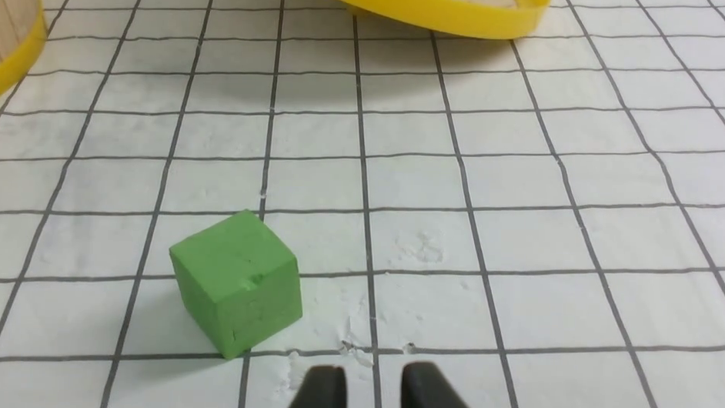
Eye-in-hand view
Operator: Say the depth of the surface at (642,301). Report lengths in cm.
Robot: around 28.2 centimeters
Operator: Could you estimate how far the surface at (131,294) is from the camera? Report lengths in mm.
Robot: around 279 millimeters
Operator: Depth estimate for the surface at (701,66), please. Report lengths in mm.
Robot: around 422 millimeters
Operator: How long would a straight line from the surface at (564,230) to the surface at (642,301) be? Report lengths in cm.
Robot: around 4.7 centimeters
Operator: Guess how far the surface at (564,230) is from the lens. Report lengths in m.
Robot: around 0.313 meters
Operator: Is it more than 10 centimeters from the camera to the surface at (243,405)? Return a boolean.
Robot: true
